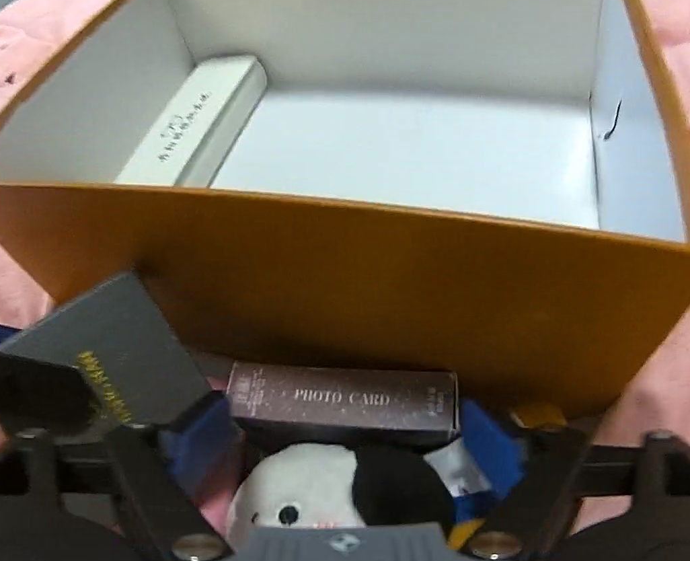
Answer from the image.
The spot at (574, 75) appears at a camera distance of 25.8cm.
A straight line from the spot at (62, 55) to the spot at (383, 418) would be 23.6cm long.
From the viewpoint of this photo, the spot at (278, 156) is 27.9cm away.
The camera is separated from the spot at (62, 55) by 21.6cm.
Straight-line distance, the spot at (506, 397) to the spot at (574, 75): 19.7cm.
